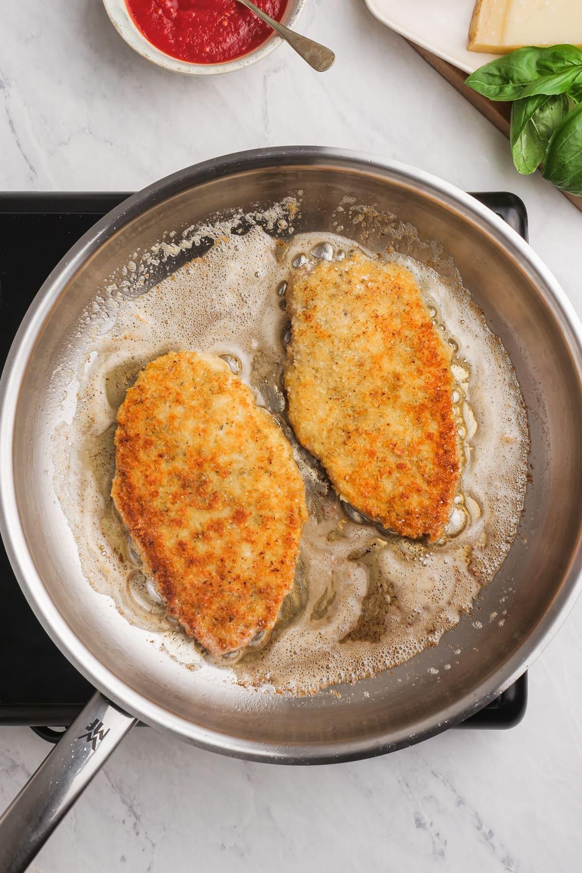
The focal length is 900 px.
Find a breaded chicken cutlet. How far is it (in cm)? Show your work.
Position in the image: (208, 498)
Opposite edges: (174, 352), (243, 645)
Size in pixels = √((243 - 174)² + (645 - 352)²) = 301 px
Physical size ≈ 15.0 cm
Distance from the camera = focal length · physical size / size in pixels = 900 · 15.0 / 301 = 44.9 cm
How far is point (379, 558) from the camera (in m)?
0.467
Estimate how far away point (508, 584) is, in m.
0.465
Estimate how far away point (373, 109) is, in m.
0.476
